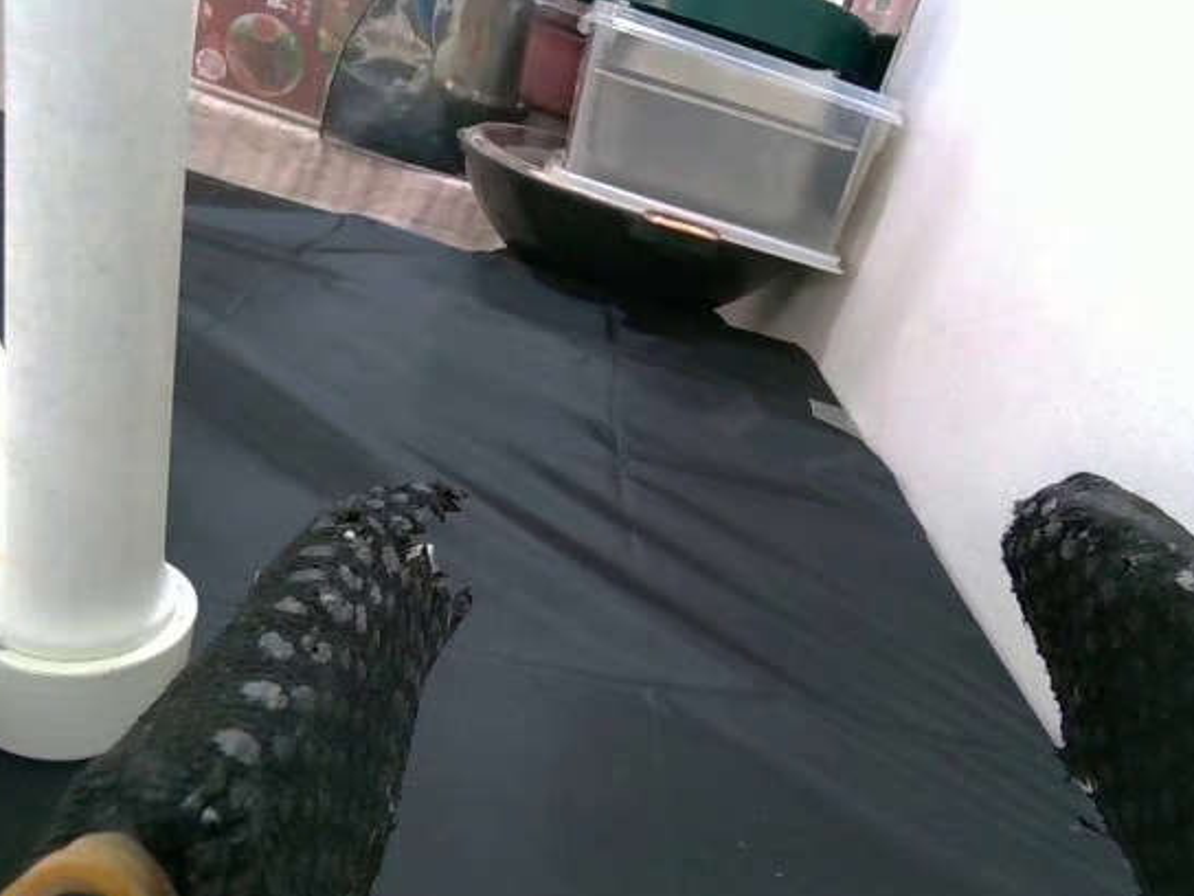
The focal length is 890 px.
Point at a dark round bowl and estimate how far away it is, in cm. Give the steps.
Position in the image: (606, 247)
Opposite edges: (465, 155), (728, 302)
Span in the image = √((728 − 465)² + (302 − 155)²) = 301 px
Real span ≈ 30.1 cm
Distance from the camera = focal length × real span / span in the image = 890 × 30.1 / 301 = 89.0 cm
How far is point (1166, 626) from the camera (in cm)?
7.5
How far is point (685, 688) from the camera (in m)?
0.36
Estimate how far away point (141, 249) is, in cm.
20.2
